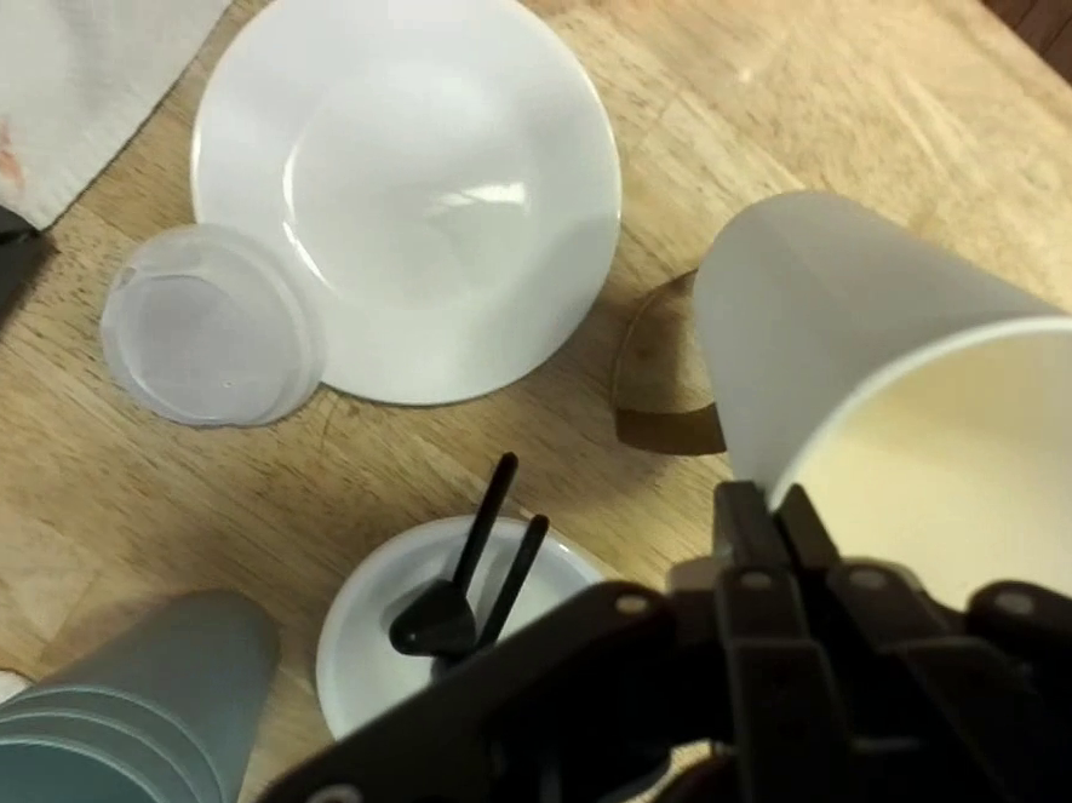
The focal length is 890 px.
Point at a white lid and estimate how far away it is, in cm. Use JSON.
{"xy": [212, 331], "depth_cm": 35.2}
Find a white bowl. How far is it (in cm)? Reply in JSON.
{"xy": [406, 155], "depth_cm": 36.8}
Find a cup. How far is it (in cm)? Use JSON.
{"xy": [981, 422], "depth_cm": 22.3}
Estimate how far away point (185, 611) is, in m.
0.381
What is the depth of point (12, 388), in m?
0.386
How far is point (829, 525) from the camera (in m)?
0.229
